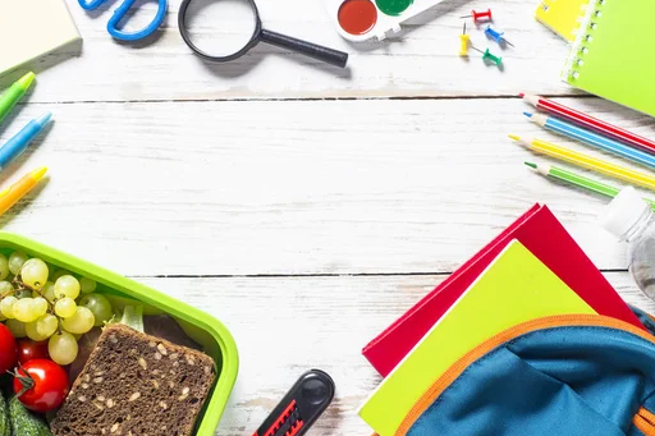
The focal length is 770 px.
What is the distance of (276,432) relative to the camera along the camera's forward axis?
0.71 metres

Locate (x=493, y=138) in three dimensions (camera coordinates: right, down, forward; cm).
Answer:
(16, -8, 76)

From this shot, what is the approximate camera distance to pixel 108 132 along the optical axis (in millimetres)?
760

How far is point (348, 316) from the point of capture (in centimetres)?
75

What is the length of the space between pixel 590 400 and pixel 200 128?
0.44 m

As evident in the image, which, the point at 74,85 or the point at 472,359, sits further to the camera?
the point at 74,85

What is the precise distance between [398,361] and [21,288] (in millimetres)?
334

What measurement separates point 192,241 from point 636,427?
0.43 metres

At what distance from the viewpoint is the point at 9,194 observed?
0.73 meters

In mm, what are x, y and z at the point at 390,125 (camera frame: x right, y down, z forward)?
(62, -90, 758)

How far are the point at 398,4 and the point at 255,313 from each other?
33 cm

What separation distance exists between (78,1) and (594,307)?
0.57 metres

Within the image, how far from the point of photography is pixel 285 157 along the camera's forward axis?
2.48ft

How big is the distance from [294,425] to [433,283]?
7.4 inches

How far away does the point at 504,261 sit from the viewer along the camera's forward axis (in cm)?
66

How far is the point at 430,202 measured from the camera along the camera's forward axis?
76 cm

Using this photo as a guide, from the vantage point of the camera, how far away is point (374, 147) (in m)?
0.76

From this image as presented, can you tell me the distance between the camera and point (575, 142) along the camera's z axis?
2.48 ft

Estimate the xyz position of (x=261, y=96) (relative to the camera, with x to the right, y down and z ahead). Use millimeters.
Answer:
(-65, -119, 759)
